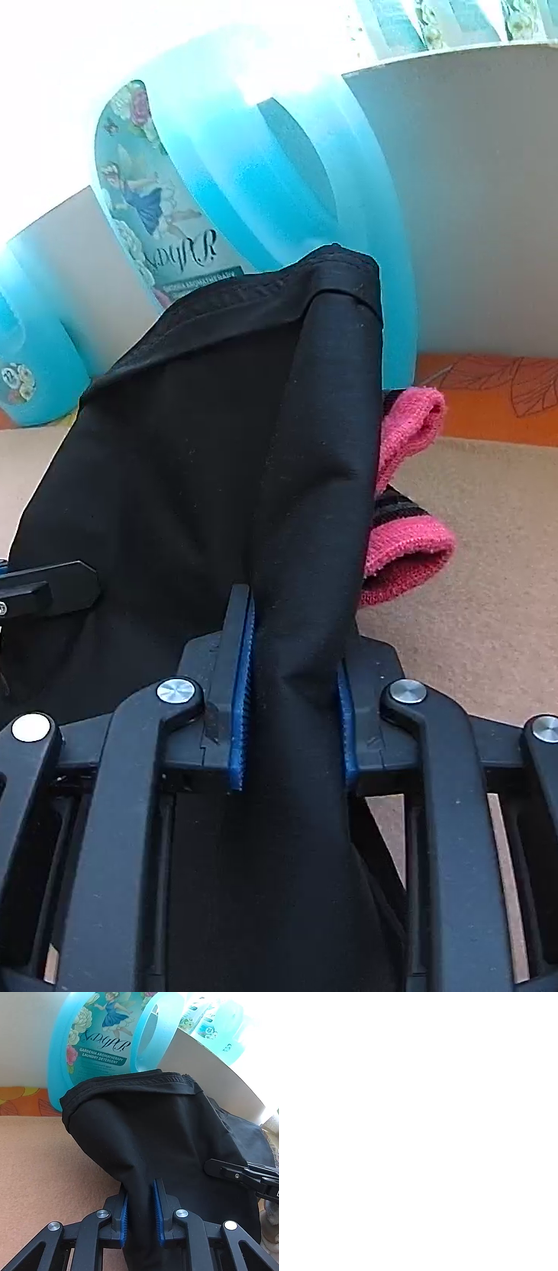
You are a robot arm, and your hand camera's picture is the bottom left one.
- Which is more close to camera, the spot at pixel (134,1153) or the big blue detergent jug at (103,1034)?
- the spot at pixel (134,1153)
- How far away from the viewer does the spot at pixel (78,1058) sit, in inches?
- 7.2 inches
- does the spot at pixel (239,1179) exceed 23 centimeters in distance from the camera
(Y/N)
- N
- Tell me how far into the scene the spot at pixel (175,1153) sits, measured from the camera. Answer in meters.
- 0.150 meters
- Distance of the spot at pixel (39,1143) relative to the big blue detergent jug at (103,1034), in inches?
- 6.2 inches
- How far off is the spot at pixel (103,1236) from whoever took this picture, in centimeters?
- 6.4 centimeters
